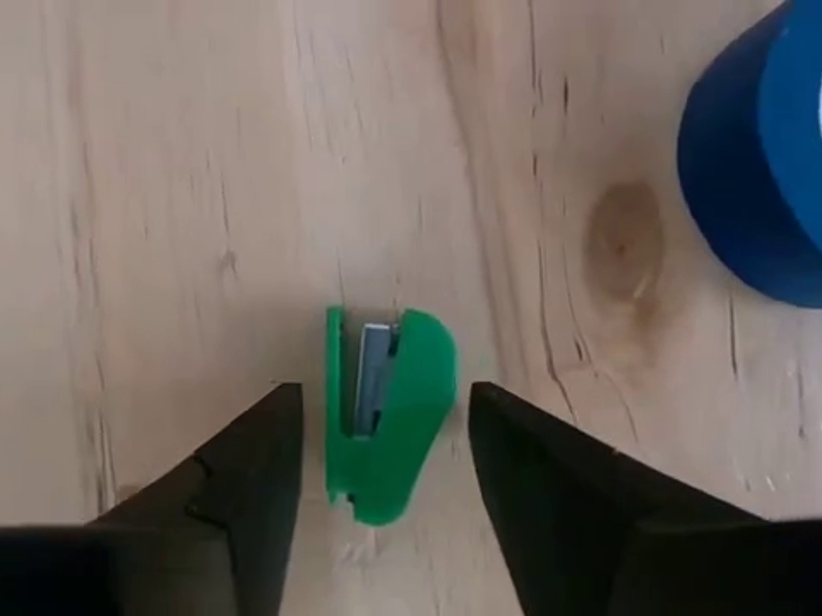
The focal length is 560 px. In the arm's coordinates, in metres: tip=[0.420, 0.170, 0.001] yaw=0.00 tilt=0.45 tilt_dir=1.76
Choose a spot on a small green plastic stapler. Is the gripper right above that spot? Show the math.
Small green plastic stapler: pixel (391, 411)
Spot straight below the gripper: (394, 404)
Error right in the picture ≈ -0.001 m
Error up in the picture ≈ -0.001 m
Picture right, in the arm's axes = (cos(yaw), sin(yaw)) = (cos(0.00), sin(0.00)) = (1.000, 0.000)
Picture up, in the arm's axes = (-sin(yaw), cos(yaw)) = (0.000, 1.000)
Move = error right × picture right + error up × picture up = -0.001 × (1.000, 0.000) + (-0.001) × (0.000, 1.000) = (-0.001, -0.001) m
Goal = tip + move = (0.420, 0.170) + (-0.001, -0.001) = (0.419, 0.169) m
Length of the move = √((-0.001)² + (-0.001)²) = 0.001 m
Lined up (within 0.02 m)? 0.001 < 0.02, so yes
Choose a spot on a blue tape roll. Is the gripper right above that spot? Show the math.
Blue tape roll: pixel (793, 156)
Spot straight below the gripper: (394, 404)
Error right in the picture ≈ 0.066 m
Error up in the picture ≈ 0.042 m
Picture right, in the arm's axes = (cos(yaw), sin(yaw)) = (cos(0.00), sin(0.00)) = (1.000, 0.000)
Picture up, in the arm's axes = (-sin(yaw), cos(yaw)) = (0.000, 1.000)
Move = error right × picture right + error up × picture up = 0.066 × (1.000, 0.000) + 0.042 × (0.000, 1.000) = (0.066, 0.042) m
Goal = tip + move = (0.420, 0.170) + (0.066, 0.042) = (0.486, 0.212) m
Length of the move = √(0.066² + 0.042²) = 0.078 m
Lined up (within 0.02 m)? 0.078 ≥ 0.02, so no
